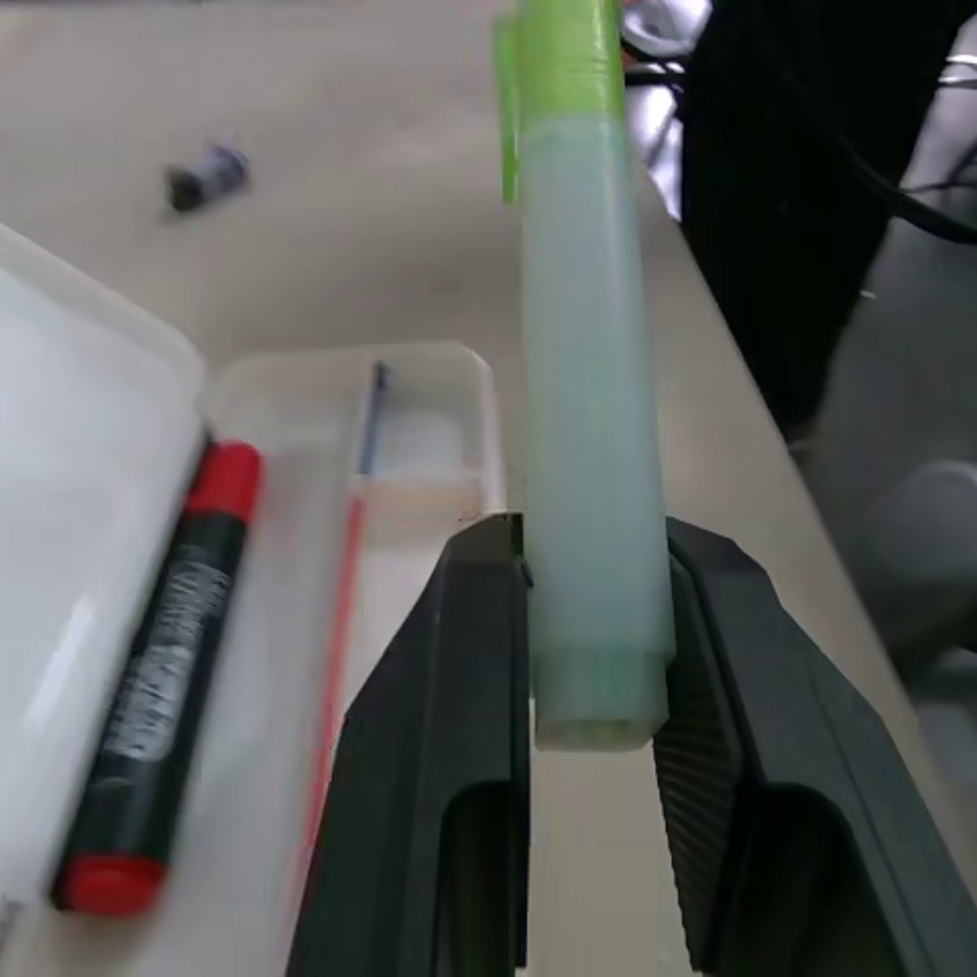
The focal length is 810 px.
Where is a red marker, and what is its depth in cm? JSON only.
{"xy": [123, 835], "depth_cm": 14.9}
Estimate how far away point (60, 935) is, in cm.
14.7
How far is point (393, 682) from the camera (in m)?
0.07
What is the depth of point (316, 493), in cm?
23.1
